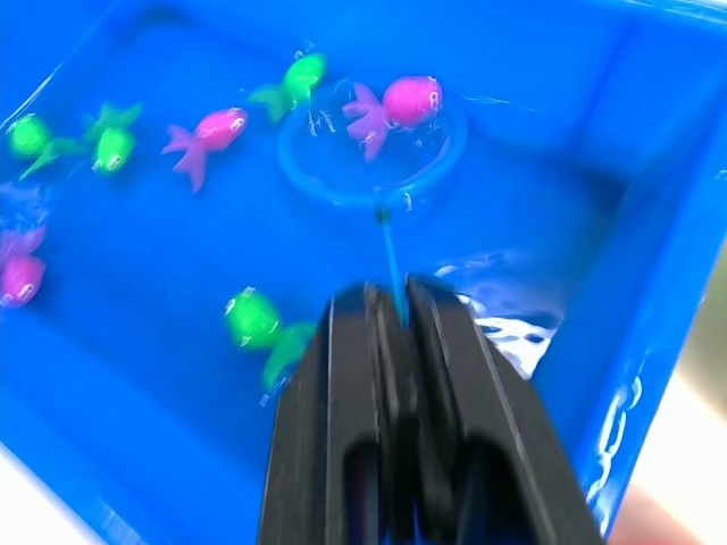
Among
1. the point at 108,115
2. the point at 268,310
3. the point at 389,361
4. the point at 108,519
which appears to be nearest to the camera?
the point at 389,361

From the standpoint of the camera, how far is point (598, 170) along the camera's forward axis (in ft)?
0.54

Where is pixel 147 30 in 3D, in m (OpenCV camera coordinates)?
(-0.122, -0.135, 0.247)

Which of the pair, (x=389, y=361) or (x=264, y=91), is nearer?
(x=389, y=361)

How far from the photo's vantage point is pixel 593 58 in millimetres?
136

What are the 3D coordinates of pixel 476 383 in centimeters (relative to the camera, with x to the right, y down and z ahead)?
(1.5, 1.5, 6.0)

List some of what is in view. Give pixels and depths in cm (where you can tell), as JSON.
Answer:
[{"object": "pink fish", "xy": [400, 102], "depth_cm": 16.9}, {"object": "net", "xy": [374, 153]}]

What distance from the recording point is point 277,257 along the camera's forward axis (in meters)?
0.18

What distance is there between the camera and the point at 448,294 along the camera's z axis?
0.08m

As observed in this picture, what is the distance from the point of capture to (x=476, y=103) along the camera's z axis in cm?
17.4

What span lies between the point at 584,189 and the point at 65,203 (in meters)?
0.23

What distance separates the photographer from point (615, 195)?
160 millimetres

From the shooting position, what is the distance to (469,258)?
6.41 inches

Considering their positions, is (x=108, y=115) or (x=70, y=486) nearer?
(x=70, y=486)

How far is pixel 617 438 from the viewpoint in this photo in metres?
0.08

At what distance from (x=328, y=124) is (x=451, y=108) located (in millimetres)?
51

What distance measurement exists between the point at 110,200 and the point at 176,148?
40mm

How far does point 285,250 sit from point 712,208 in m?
0.14
